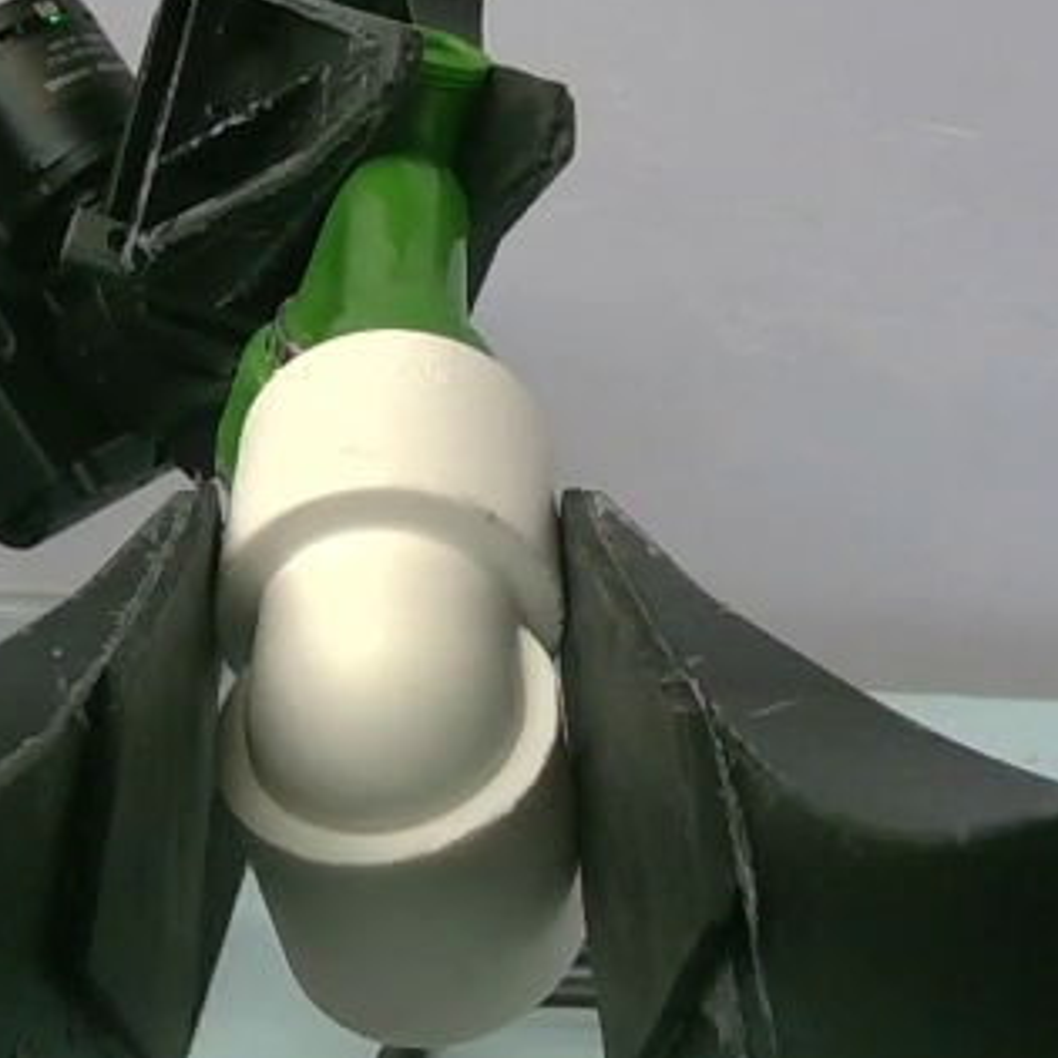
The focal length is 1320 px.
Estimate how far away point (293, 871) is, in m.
0.121
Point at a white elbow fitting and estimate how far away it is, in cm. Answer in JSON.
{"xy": [398, 784], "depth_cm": 11.8}
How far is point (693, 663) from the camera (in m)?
0.093
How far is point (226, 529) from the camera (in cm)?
13.4
